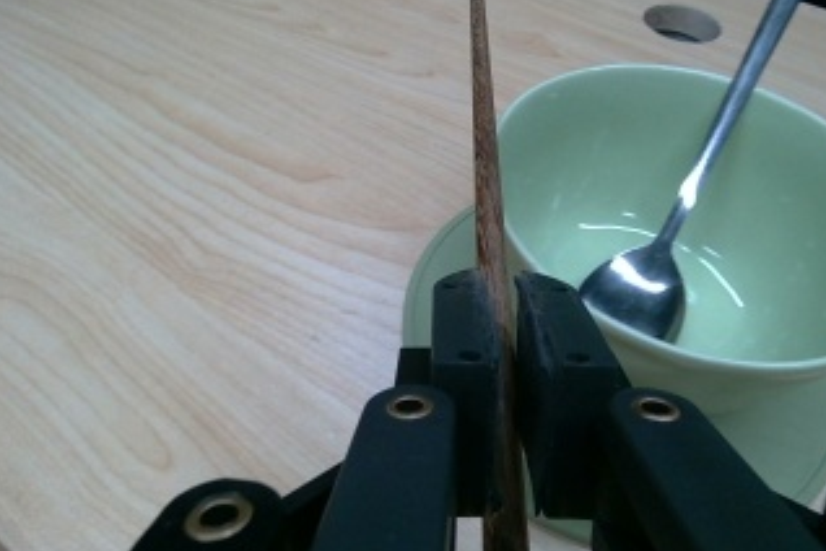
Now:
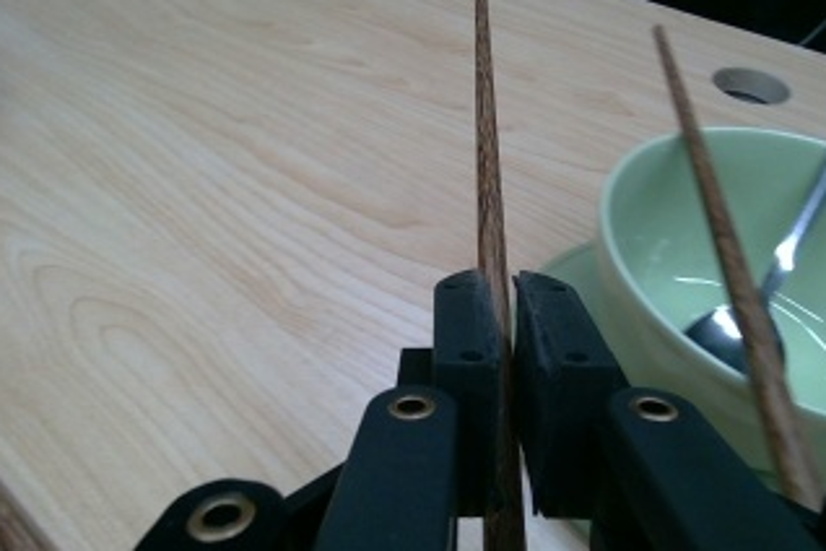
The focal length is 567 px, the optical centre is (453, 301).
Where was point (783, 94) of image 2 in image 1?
[715, 32]
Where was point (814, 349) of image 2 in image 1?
[715, 289]
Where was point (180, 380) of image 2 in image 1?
[73, 350]
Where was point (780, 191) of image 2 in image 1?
[684, 129]
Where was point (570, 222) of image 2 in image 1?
hidden
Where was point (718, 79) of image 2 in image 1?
[649, 17]
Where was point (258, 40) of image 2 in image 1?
out of view
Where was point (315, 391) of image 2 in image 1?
[215, 353]
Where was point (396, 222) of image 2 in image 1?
[306, 176]
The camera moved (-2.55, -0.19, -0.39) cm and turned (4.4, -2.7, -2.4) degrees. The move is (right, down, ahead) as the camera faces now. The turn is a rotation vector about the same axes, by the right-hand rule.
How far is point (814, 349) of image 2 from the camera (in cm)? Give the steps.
Same point in image 1: (715, 289)
Lens distortion: small
Corrected for the turn = (715, 289) rotated by (-4.4, 2.7, 2.4) degrees = (748, 345)
Disparity in x = 748 - 814 = -66 px
Pixels from centre = 748 - 453 = 295 px
Depth = (focal length × move right - pixels from centre × move ahead) / disparity = (567 × (-2.55) - 295 × (-0.39)) / (-66) = (-1445.85 - (-115.05)) / (-66) = -1330.8 / (-66) = 20.2 cm
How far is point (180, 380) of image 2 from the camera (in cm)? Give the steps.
Same point in image 1: (73, 350)
Lens distortion: small
Corrected for the turn = (73, 350) rotated by (-4.4, 2.7, 2.4) degrees = (105, 377)
Disparity in x = 105 - 180 = -75 px
Pixels from centre = 105 - 453 = -348 px
Depth = (focal length × move right - pixels from centre × move ahead) / disparity = (567 × (-2.55) - (-348) × (-0.39)) / (-75) = (-1445.85 - 135.72) / (-75) = -1581.57 / (-75) = 21.1 cm
